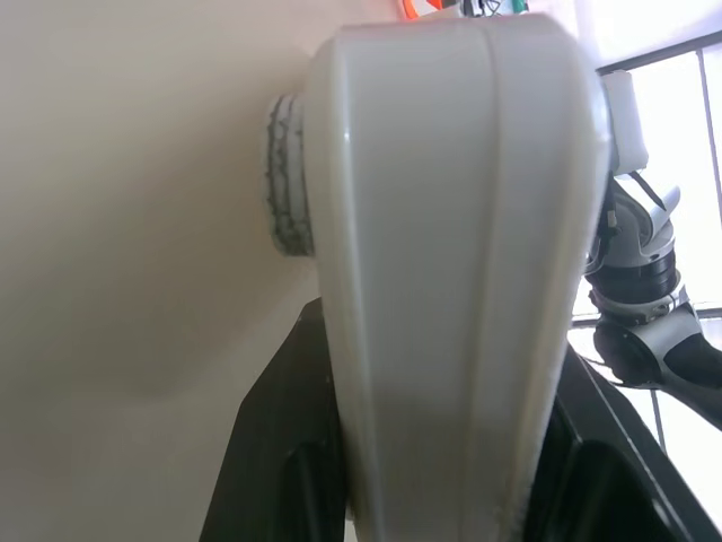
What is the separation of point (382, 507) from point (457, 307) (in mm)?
32

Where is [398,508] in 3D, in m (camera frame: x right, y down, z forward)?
(0.005, 0.034, 0.064)

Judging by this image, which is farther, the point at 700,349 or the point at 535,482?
the point at 700,349

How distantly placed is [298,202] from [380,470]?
0.039m

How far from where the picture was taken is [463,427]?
5.8 centimetres

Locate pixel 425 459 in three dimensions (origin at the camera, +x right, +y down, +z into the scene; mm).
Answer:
(9, 25, 60)

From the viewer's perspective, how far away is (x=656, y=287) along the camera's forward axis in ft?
1.095

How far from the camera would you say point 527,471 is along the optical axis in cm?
6.1

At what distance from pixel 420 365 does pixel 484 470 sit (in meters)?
0.018

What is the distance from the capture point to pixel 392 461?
6.1 cm

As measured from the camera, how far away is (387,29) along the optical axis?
0.056 m

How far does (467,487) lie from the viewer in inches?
2.44

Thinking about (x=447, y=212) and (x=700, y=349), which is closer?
(x=447, y=212)

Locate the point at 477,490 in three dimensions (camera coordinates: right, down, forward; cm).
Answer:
(1.6, 3.1, 6.2)

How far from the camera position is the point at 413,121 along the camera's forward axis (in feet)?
0.177

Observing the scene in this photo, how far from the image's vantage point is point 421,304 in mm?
57

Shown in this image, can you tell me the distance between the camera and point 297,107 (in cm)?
5.9

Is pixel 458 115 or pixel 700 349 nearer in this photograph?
pixel 458 115

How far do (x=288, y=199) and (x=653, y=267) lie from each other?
0.344 meters
